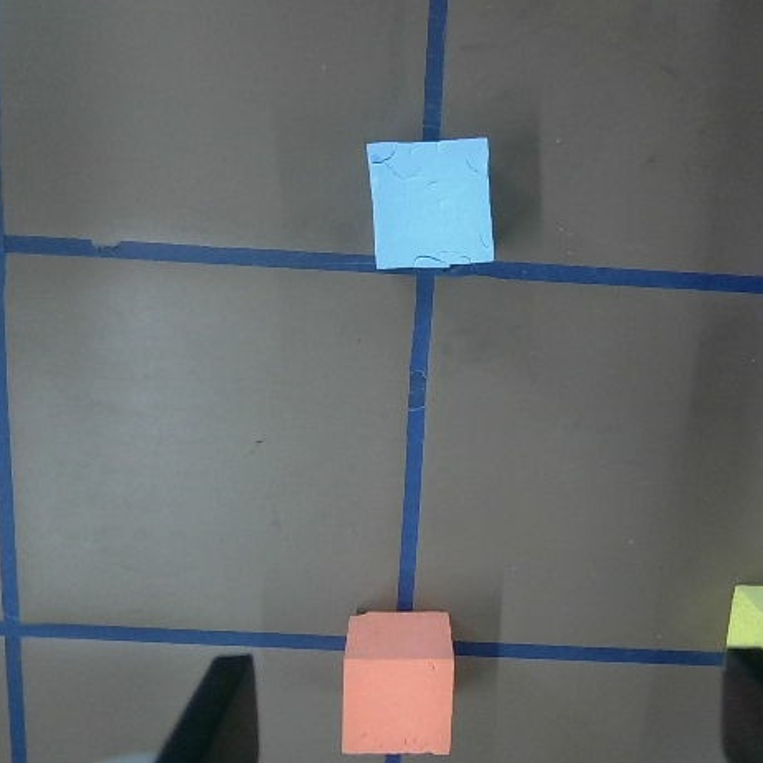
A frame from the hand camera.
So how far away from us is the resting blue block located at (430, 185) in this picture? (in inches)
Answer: 14.8
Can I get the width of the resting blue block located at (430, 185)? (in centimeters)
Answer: 5.7
